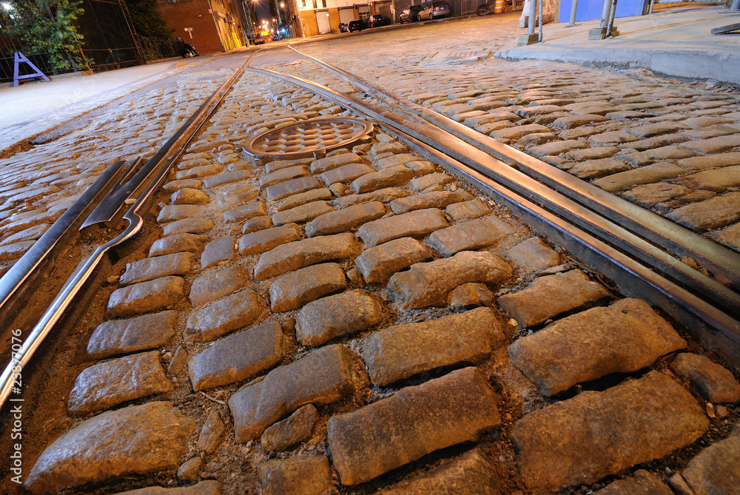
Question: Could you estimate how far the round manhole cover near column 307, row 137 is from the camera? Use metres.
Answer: 2.29 meters

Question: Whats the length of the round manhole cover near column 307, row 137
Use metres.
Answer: 0.69 meters

